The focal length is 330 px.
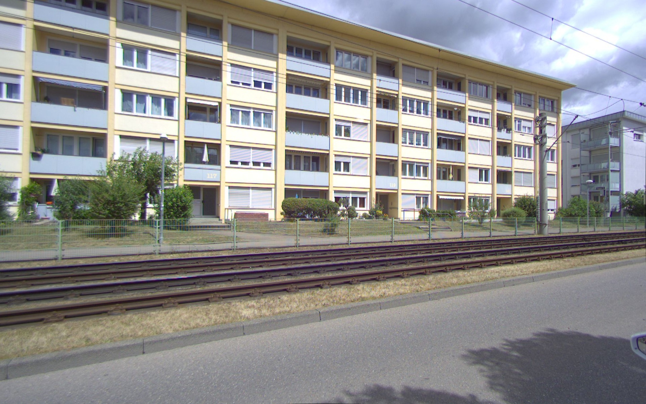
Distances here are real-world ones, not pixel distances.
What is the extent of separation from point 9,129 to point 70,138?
2.54m

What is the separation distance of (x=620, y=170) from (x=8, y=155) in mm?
61449

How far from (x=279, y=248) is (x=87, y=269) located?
5928mm

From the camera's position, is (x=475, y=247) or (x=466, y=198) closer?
(x=475, y=247)

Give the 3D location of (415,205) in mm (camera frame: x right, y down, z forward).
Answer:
(7759, 124, 28593)

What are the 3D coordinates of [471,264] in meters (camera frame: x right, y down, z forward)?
(4.23, 1.67, 9.59)

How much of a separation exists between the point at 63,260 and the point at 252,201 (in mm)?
13582

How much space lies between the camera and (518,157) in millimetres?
33951

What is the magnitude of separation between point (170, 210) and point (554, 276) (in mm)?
15029

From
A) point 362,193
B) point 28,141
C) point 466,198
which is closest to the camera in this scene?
point 28,141

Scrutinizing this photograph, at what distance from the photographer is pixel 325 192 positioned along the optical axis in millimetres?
25129

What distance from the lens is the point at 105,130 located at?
62.2ft

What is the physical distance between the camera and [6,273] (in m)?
7.88

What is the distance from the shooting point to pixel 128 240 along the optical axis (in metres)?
12.9

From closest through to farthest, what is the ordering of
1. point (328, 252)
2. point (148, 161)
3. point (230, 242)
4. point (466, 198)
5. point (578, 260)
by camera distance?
1. point (578, 260)
2. point (328, 252)
3. point (230, 242)
4. point (148, 161)
5. point (466, 198)

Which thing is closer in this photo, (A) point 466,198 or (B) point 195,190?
(B) point 195,190

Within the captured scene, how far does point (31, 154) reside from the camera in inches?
691

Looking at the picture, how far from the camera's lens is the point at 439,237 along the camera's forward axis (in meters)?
17.3

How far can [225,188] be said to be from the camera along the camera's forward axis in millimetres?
21948

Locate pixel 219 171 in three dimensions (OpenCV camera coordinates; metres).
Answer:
(-6.88, -2.06, 21.50)

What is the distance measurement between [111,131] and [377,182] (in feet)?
60.1

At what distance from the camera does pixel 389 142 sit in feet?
88.9

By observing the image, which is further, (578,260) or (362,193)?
(362,193)
